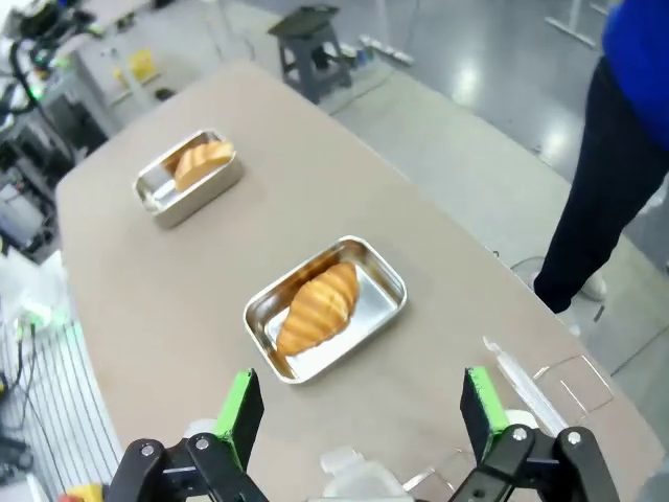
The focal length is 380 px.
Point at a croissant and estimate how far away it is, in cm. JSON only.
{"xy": [324, 303], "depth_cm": 45.9}
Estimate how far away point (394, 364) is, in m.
0.452
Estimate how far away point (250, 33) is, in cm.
268.1
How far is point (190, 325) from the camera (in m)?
0.522
